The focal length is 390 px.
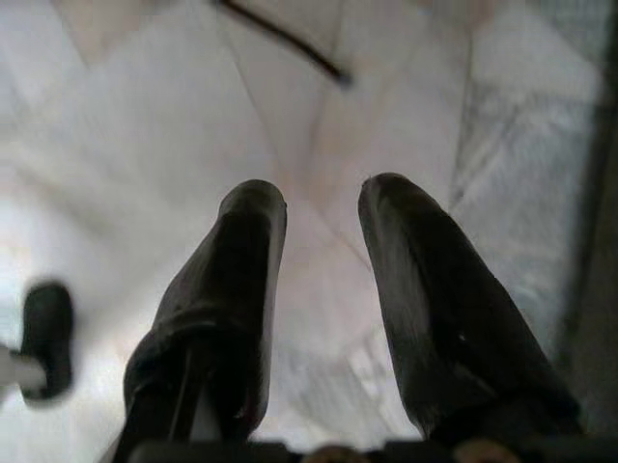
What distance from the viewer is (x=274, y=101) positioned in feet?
2.19

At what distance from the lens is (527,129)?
72.9 centimetres

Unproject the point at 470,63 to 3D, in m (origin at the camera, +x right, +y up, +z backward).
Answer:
(0.302, 0.297, -0.717)

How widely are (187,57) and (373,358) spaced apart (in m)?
0.60

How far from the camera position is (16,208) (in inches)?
24.75

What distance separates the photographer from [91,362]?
0.63 m

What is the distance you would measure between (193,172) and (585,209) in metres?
0.72

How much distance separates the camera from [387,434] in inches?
27.15

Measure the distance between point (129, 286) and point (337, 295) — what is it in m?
0.34

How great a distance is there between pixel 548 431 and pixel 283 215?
0.219 ft

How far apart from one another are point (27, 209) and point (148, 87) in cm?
27.5

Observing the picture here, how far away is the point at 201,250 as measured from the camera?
0.264 ft

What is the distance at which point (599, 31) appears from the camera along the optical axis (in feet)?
2.60

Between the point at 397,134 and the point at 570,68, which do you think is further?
the point at 570,68

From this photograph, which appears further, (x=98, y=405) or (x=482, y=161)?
(x=482, y=161)

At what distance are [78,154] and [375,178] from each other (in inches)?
26.33

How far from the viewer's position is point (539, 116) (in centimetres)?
73.7

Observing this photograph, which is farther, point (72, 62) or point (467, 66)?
point (467, 66)

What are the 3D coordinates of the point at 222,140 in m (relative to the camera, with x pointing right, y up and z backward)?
(-0.138, 0.142, -0.658)

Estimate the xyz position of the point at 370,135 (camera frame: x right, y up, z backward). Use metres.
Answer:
(0.111, 0.156, -0.681)

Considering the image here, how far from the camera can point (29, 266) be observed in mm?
628
